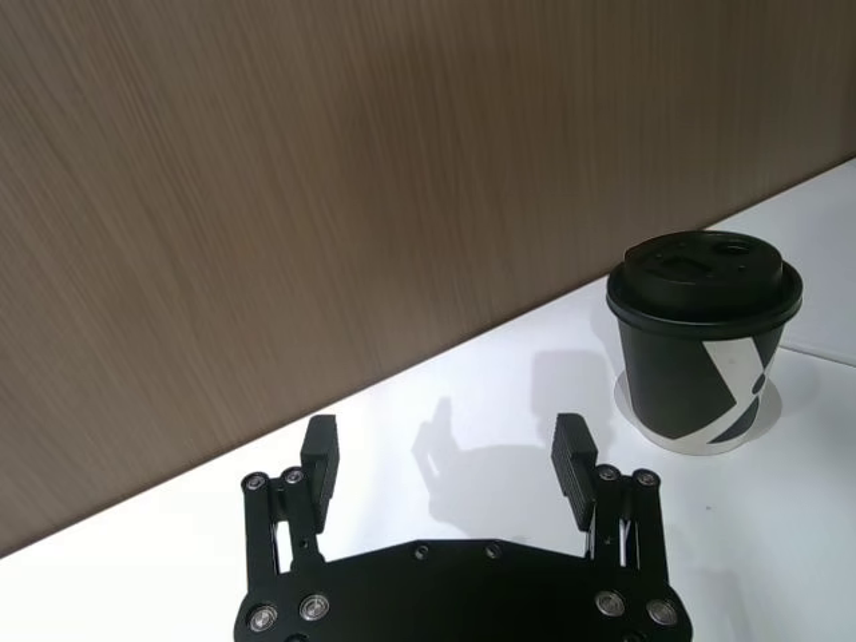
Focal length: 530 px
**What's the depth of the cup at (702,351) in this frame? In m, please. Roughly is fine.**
I'd say 0.24 m.

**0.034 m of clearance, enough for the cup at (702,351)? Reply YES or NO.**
NO

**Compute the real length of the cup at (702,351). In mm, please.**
118 mm or so.

